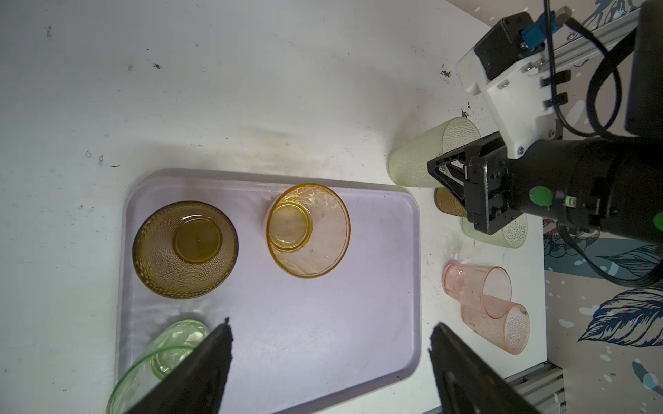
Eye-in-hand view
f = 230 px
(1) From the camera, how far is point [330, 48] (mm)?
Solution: about 343 millimeters
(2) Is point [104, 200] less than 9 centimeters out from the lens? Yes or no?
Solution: no
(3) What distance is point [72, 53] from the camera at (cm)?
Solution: about 22.4 centimeters
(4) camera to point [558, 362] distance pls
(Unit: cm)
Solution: about 57.4 centimeters
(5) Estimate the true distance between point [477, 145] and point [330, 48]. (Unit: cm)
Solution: about 25.1 centimeters
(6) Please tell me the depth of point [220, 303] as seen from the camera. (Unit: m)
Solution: about 0.264 meters
